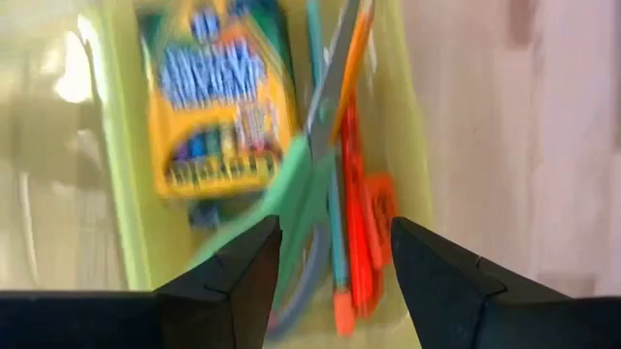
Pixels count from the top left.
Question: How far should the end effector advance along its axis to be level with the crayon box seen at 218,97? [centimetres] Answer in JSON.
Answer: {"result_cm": 5.4}

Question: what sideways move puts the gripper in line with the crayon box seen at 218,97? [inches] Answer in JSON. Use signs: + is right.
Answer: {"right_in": -2.1}

